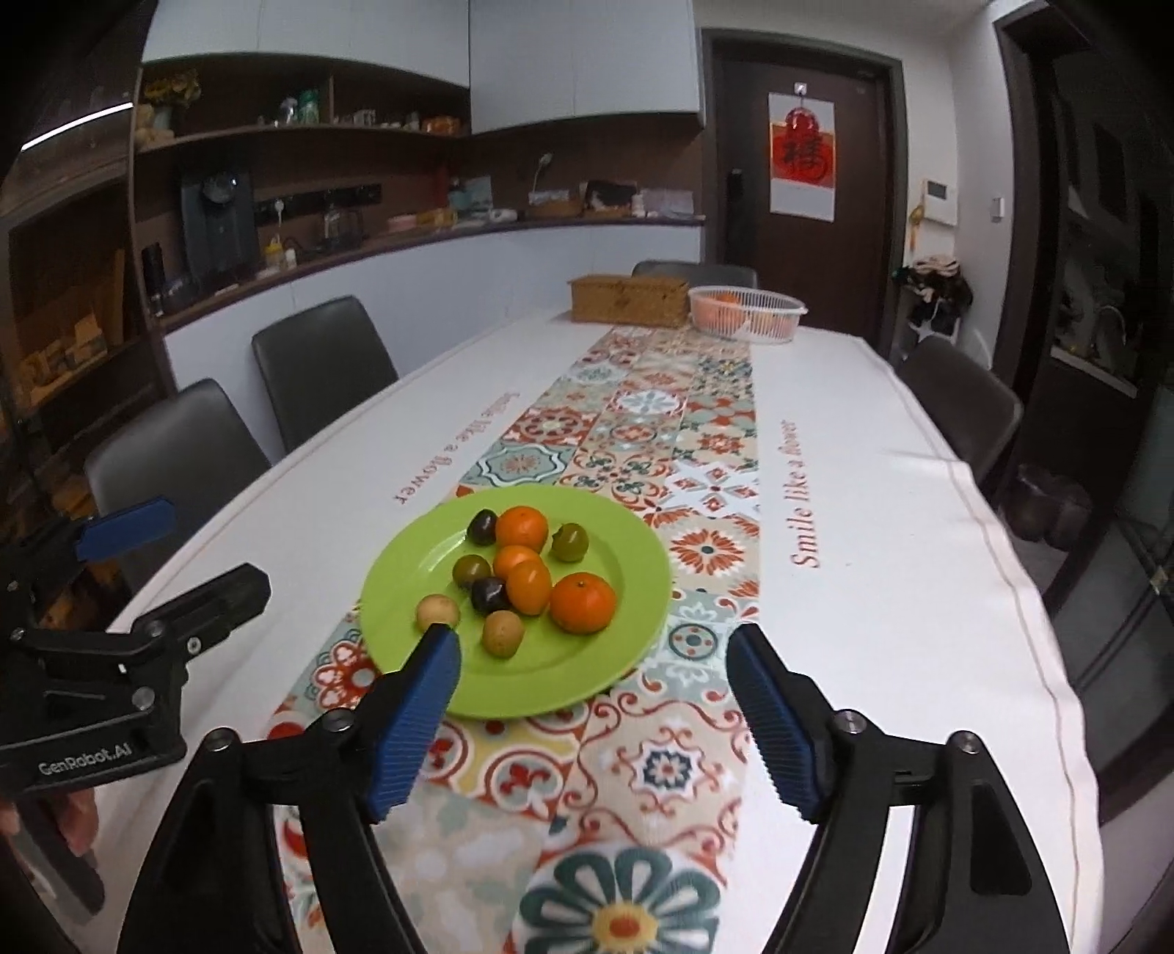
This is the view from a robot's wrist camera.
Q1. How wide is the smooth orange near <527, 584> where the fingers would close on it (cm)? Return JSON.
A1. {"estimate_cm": 2.9}

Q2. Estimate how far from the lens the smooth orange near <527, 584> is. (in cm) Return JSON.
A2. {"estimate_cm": 28.1}

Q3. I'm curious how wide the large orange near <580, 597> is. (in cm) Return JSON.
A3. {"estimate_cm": 4.1}

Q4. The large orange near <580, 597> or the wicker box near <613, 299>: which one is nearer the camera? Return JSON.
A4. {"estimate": "large orange"}

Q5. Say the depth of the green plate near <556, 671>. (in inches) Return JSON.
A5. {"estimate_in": 9.9}

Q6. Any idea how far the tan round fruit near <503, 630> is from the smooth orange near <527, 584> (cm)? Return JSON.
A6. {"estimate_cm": 3.5}

